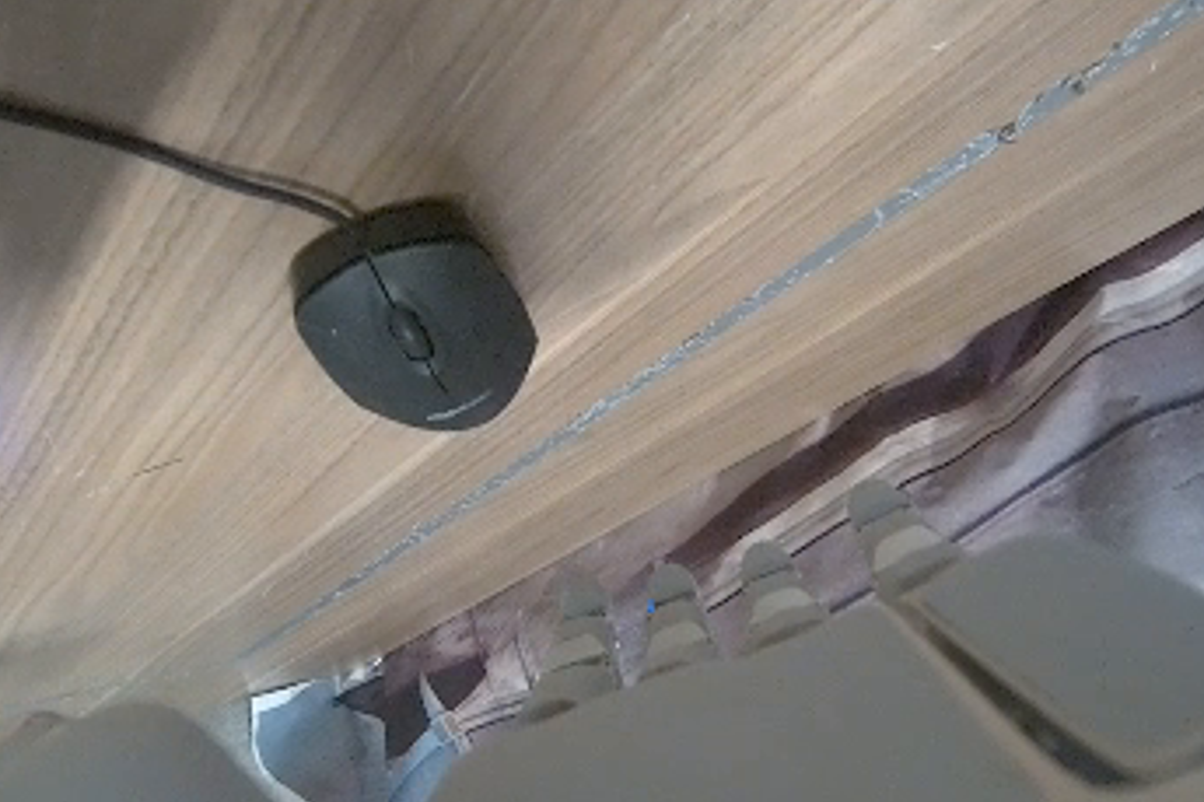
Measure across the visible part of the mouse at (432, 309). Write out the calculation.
True size ≈ 5.5 cm
Edges: (332, 377), (498, 266)
Size in pixels = sqrt((498 - 332)^2 + (377 - 266)^2) = 200 px
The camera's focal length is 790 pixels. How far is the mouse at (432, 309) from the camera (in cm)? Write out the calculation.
Distance = focal length * true size / size in pixels = 790 * 5.5 / 200 = 21.7 cm
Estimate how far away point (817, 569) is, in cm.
56.6
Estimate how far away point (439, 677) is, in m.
0.884
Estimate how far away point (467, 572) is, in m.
0.664
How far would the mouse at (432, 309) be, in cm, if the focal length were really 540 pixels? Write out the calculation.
Distance = focal length * true size / size in pixels = 540 * 5.5 / 200 = 14.8 cm
